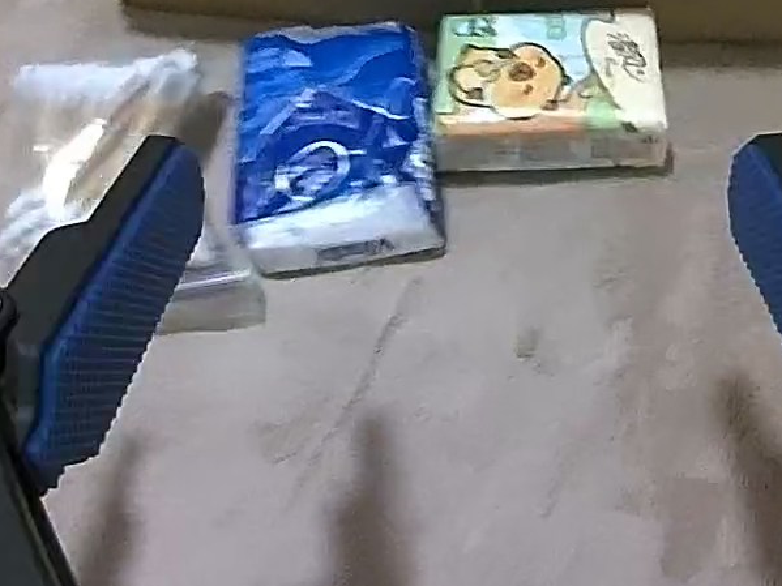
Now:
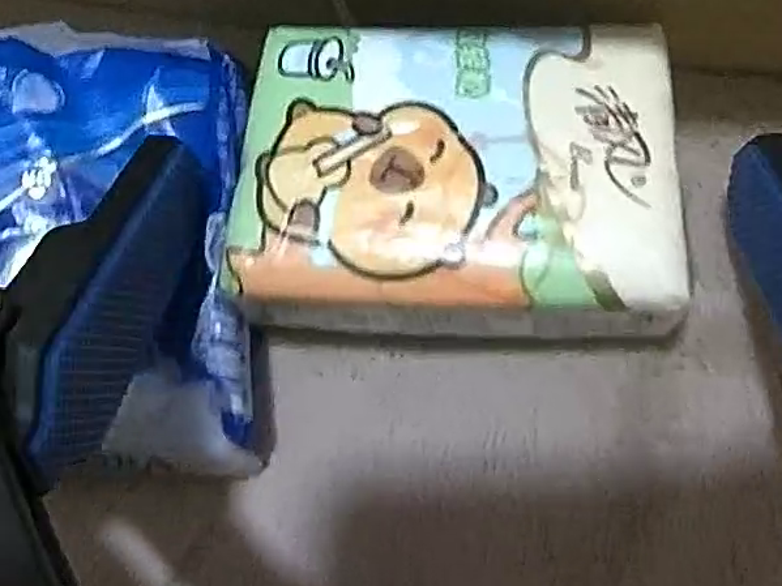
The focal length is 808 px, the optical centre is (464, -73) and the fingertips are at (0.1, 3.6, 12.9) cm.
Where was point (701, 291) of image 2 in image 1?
[682, 146]
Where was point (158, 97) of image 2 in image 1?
[372, 54]
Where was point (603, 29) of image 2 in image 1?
[621, 8]
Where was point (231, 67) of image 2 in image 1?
[414, 35]
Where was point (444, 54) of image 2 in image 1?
[540, 21]
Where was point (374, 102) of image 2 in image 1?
[506, 43]
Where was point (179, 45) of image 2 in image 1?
[382, 26]
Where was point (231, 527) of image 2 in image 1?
[427, 277]
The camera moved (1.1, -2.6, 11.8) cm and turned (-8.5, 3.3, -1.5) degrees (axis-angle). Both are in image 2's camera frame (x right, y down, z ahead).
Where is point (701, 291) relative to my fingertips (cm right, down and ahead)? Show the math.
Match in image 1: (682, 146)
Lens distortion: too large to triangulate
Depth by eye ≈ 11.3 cm
Right of the camera ≈ 3.7 cm
Down from the camera ≈ 5.7 cm
Offset = (right, down, depth) − fingertips = (3.7, 5.7, 11.3) − (0.1, 3.6, 12.9) = (3.6, 2.1, -1.6) cm
Would closing now pinch that exact spot? maybe
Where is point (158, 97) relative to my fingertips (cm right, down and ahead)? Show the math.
Match in image 1: (372, 54)
Lens distortion: too large to triangulate
Depth by eye ≈ 12.0 cm
Right of the camera ≈ -4.9 cm
Down from the camera ≈ 2.7 cm
Offset = (right, down, depth) − fingertips = (-4.9, 2.7, 12.0) − (0.1, 3.6, 12.9) = (-5.0, -0.9, -0.9) cm
Would closing now pinch that exact spot? maybe
